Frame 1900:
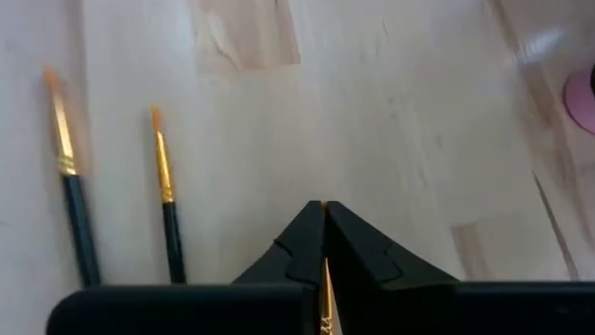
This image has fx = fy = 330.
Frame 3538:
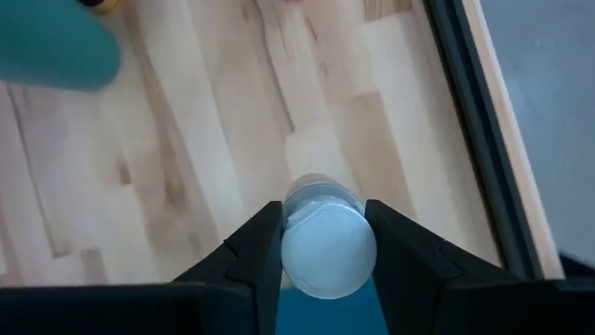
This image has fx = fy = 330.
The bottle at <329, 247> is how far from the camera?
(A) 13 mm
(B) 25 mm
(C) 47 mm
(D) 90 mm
(D) 90 mm
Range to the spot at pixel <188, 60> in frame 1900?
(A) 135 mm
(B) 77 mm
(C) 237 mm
(A) 135 mm
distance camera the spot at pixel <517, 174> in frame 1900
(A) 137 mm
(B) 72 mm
(A) 137 mm
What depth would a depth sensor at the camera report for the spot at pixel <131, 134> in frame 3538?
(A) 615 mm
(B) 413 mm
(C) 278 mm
(C) 278 mm
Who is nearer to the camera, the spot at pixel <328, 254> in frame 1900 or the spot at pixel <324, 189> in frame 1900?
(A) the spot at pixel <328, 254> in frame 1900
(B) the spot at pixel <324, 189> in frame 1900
(A) the spot at pixel <328, 254> in frame 1900
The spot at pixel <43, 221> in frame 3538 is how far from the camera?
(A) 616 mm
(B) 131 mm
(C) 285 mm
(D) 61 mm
(C) 285 mm
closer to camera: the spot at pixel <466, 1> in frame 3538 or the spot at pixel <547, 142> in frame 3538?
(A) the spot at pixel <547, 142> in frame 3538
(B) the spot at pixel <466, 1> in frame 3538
(B) the spot at pixel <466, 1> in frame 3538
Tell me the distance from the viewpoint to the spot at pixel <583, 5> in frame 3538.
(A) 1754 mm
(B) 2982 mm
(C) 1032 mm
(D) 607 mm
(C) 1032 mm
